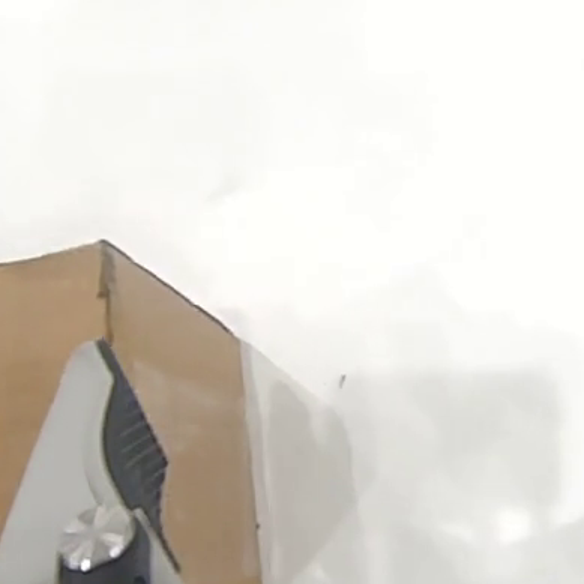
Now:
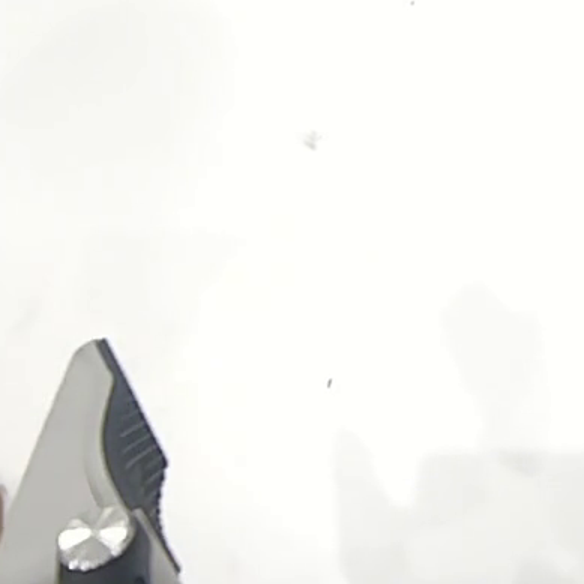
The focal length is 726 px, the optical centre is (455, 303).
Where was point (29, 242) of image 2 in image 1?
[228, 96]
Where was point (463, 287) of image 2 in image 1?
out of view
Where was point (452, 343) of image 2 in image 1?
out of view
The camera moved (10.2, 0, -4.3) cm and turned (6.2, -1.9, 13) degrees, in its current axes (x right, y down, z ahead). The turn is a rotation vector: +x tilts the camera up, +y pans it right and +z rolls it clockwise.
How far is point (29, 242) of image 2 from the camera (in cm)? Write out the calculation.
Match in image 1: (228, 96)
Lens distortion: too large to triangulate
Depth ~ 30.4 cm
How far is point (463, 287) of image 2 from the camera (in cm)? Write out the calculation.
Match in image 1: out of view, so can't triangulate
Depth ~ 26.8 cm
